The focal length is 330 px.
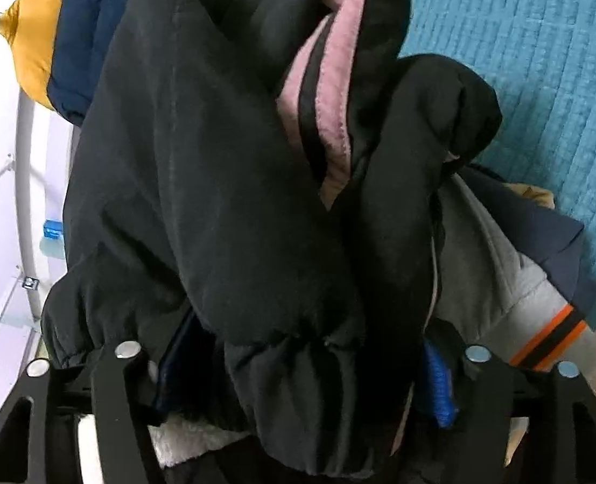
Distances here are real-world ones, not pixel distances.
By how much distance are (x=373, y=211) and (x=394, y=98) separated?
3.2 cm

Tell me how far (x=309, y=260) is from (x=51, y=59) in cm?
95.8

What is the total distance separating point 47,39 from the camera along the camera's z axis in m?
0.563

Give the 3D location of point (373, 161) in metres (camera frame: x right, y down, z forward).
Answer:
(0.019, -0.020, 0.082)

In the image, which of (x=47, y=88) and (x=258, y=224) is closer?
(x=258, y=224)

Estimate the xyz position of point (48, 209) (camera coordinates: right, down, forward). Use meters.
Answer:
(-1.026, -0.100, 1.082)

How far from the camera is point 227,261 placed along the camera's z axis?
0.072 metres

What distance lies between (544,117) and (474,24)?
123 mm

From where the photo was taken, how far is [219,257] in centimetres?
7.3

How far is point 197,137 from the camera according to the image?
0.074 m

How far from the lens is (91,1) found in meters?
0.553

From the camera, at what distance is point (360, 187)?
0.269 feet

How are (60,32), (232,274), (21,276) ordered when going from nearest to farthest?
(232,274) < (60,32) < (21,276)

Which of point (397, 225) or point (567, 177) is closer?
point (397, 225)

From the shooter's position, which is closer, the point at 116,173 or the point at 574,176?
the point at 116,173

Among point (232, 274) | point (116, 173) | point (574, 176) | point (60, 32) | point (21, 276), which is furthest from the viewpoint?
point (21, 276)

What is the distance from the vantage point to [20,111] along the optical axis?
859mm

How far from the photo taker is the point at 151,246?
10.9 centimetres

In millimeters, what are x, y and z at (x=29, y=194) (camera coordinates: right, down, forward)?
(-1111, -159, 1038)

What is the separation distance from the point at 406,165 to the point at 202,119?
0.052 m

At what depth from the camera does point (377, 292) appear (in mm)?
81

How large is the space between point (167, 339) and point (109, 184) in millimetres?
68

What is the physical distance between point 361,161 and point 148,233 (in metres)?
0.076
